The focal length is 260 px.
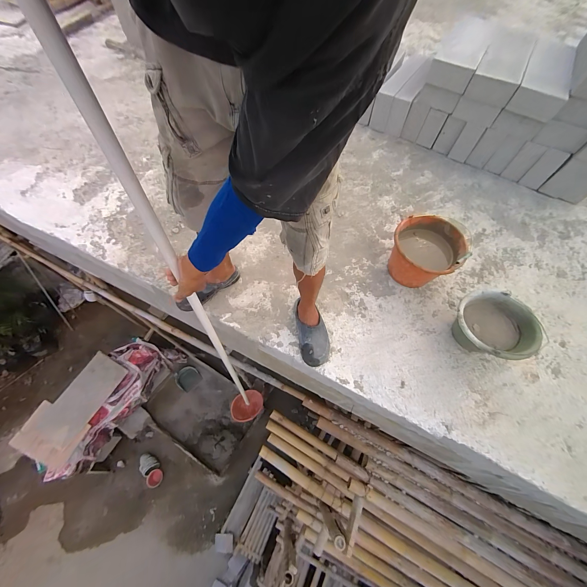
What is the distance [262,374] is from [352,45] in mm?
2118

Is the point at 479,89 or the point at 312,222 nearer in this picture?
the point at 312,222

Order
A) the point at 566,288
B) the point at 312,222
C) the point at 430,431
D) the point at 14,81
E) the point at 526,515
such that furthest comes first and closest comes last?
the point at 14,81
the point at 526,515
the point at 566,288
the point at 430,431
the point at 312,222

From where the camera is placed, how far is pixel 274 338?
100.2 cm

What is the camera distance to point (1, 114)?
4.748 ft

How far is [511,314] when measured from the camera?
92.8cm

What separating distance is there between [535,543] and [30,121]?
3326mm

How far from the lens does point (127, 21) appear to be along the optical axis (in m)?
1.719

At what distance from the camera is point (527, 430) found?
0.887m

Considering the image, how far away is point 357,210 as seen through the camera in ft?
4.214

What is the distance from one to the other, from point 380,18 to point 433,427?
1.054 meters

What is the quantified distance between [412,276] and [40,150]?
6.415ft

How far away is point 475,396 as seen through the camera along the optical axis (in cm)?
93.5

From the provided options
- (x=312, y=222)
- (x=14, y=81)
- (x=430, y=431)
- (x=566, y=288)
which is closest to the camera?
(x=312, y=222)

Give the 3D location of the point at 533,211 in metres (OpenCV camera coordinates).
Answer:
(1.213, -0.413, 1.303)

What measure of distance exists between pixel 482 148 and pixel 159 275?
1.738 m

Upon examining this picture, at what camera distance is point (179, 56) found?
40.4 centimetres

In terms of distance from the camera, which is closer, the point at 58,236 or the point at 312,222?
the point at 312,222

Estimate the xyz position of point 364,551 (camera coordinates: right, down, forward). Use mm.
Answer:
(465, 1685, 1686)

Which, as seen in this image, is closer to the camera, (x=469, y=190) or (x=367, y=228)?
(x=367, y=228)

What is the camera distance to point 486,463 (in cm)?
88.4

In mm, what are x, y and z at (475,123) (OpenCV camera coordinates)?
(917, -856, 1299)

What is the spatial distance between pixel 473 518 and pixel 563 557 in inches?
15.96
